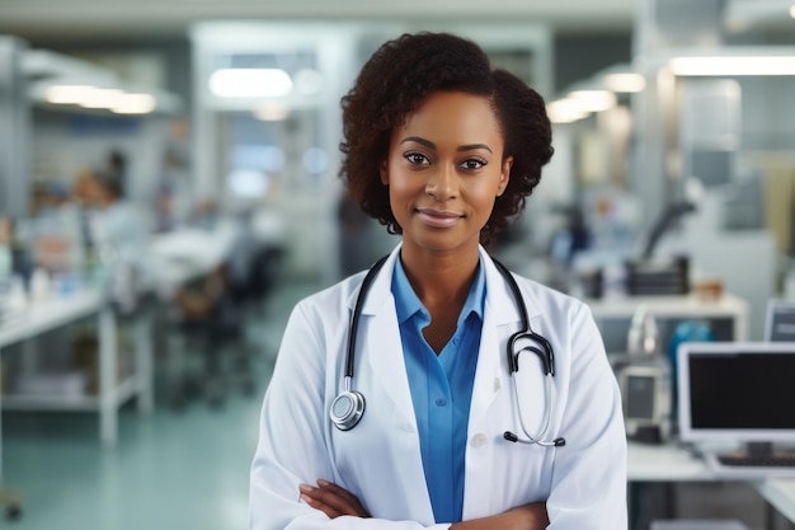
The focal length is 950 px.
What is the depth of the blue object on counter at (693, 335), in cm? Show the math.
Edges: (709, 326), (671, 412)
Real size ≈ 29.9 cm
Size in the image = √((709 - 671)² + (412 - 326)²) = 94 px
Distance = focal length × real size / size in the image = 950 × 29.9 / 94 = 302.2 cm
